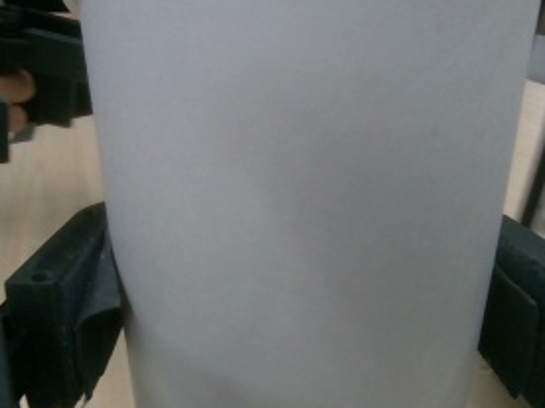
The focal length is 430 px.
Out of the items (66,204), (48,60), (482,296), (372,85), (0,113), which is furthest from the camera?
(66,204)

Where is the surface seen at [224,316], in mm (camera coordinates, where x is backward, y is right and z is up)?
(-61, -7, -16)

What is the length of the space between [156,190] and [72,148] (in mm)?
381

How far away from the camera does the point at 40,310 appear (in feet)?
0.199

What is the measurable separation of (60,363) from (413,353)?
0.053 meters

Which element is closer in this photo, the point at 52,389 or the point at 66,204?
the point at 52,389

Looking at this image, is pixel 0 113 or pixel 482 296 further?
pixel 0 113

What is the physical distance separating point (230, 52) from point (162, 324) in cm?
4.2

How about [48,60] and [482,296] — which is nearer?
[482,296]

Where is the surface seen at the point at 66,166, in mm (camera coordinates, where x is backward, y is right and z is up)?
(-365, -182, 33)

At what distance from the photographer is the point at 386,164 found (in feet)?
0.173

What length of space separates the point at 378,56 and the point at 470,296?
0.138ft

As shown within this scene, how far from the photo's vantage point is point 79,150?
1.279ft

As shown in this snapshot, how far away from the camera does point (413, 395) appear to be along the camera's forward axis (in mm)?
69

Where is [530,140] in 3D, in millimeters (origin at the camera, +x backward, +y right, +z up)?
(-385, 223, 55)

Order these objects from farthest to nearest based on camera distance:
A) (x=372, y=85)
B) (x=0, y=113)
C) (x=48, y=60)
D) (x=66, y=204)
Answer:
(x=66, y=204) → (x=48, y=60) → (x=0, y=113) → (x=372, y=85)

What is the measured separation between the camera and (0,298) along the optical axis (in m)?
0.240

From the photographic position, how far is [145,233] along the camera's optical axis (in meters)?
0.062

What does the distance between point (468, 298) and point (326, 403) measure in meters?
0.027

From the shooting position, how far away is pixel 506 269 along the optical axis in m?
0.079

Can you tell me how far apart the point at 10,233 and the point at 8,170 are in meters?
0.101

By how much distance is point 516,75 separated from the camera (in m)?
0.059

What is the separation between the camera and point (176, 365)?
67 mm
